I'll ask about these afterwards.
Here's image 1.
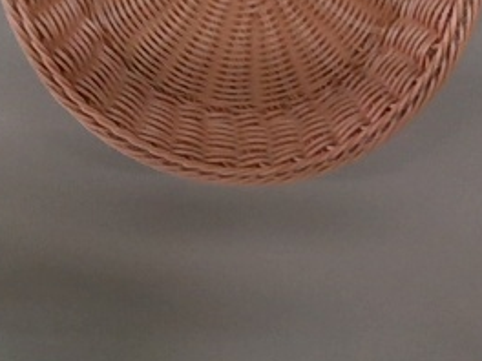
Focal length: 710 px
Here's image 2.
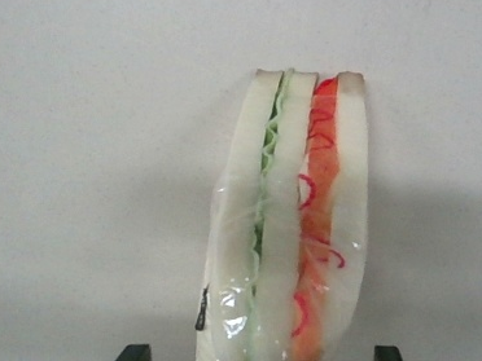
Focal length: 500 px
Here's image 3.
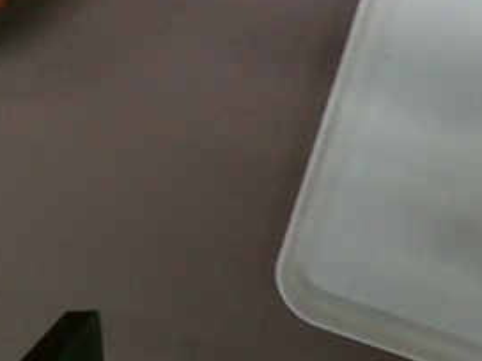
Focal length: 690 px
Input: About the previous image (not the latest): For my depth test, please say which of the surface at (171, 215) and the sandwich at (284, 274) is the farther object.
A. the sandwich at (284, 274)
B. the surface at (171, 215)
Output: B. the surface at (171, 215)
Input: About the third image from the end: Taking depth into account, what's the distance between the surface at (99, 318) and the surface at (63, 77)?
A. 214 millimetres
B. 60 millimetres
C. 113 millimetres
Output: A. 214 millimetres
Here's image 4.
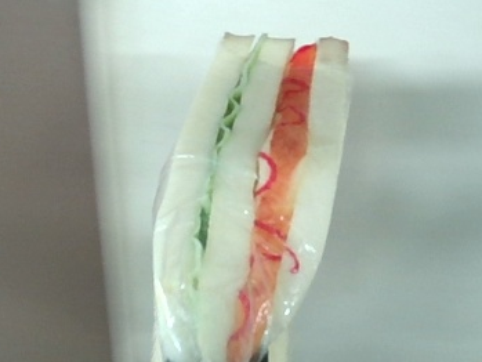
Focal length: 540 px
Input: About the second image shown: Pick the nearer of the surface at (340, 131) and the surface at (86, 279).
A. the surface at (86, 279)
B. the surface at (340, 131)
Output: B. the surface at (340, 131)
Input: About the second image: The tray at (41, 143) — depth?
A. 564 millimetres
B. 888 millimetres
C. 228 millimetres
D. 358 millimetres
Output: C. 228 millimetres
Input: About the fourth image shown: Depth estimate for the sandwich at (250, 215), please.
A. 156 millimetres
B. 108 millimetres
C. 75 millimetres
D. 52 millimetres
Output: A. 156 millimetres
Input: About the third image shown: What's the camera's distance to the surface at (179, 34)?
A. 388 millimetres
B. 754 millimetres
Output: A. 388 millimetres
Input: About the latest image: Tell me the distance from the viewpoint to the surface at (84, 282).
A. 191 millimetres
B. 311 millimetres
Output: B. 311 millimetres
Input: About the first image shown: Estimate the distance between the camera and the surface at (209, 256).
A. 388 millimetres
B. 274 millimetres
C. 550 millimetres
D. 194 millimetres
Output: C. 550 millimetres
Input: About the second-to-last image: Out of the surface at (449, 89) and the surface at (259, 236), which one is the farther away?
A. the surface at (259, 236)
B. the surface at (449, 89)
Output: A. the surface at (259, 236)
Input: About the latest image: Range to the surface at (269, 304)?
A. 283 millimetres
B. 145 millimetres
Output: B. 145 millimetres
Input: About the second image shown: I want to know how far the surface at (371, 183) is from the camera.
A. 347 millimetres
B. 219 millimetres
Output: B. 219 millimetres
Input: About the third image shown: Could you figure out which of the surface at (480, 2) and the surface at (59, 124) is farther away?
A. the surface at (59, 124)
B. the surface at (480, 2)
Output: A. the surface at (59, 124)
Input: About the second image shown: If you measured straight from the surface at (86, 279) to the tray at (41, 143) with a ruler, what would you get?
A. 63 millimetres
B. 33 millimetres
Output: A. 63 millimetres
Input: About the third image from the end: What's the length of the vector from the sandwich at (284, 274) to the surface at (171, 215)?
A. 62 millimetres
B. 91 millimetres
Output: B. 91 millimetres
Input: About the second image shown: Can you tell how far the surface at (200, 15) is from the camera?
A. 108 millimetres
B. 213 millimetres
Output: B. 213 millimetres
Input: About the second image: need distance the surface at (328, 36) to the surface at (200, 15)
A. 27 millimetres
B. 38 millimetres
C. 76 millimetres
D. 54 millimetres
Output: D. 54 millimetres
